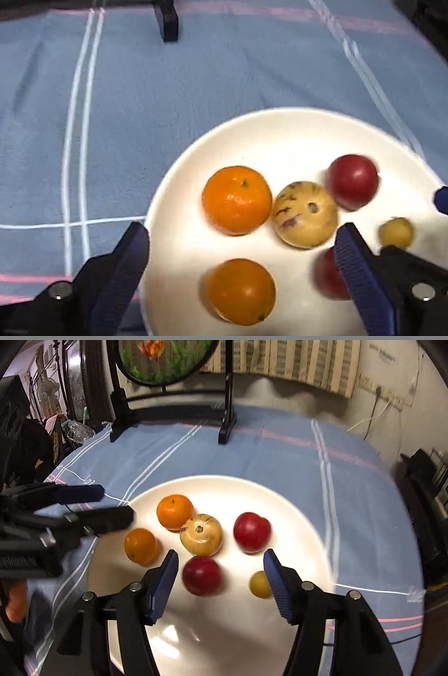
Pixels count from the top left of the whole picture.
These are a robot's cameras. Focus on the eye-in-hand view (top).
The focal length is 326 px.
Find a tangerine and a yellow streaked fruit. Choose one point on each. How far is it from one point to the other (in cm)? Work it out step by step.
Tangerine: at (236, 200), depth ~ 19.2 cm
Yellow streaked fruit: at (304, 214), depth ~ 19.8 cm
Gap across the image ~ 4.4 cm
Depth gap = 19.8 - 19.2 = 0.6 cm
Distance = sqrt(gap across the image**2 + depth gap**2) = sqrt(4.4**2 + 0.6**2) = 4.4 cm
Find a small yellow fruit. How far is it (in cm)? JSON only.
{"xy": [396, 233], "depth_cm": 21.4}
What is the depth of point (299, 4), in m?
0.435
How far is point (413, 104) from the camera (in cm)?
34.8
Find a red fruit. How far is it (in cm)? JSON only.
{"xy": [328, 274], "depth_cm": 18.4}
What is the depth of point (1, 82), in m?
0.243
